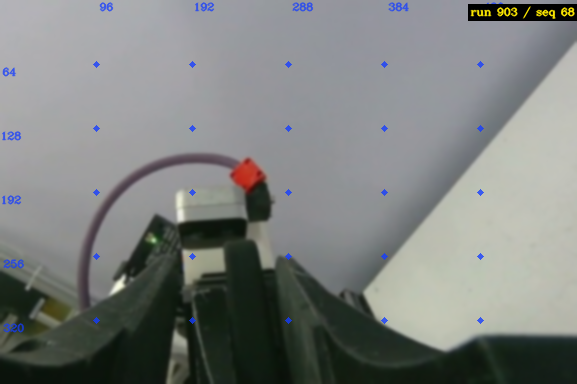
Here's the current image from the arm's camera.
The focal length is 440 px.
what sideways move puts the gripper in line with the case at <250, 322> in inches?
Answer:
right by 0.3
